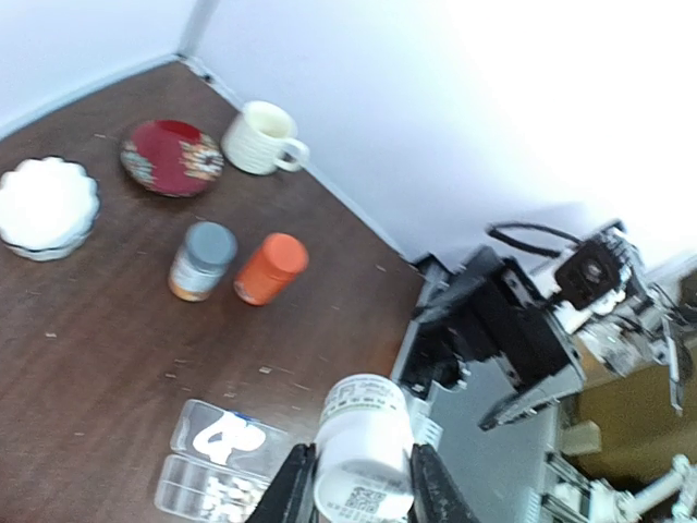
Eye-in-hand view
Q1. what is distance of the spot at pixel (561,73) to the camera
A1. The depth is 18.2 inches.

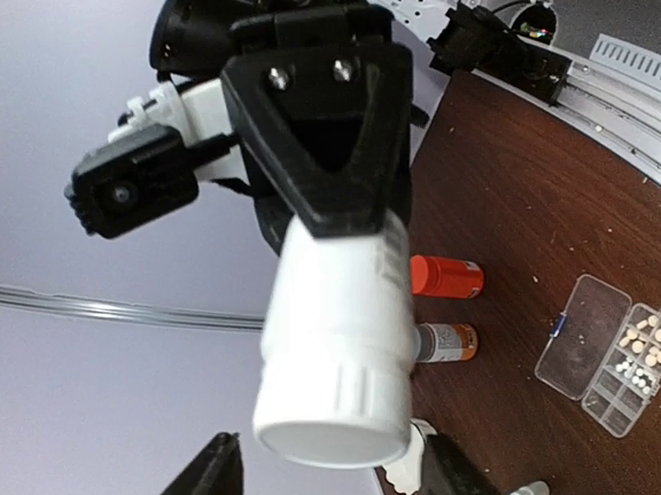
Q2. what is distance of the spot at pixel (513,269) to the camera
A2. The depth is 18.7 inches.

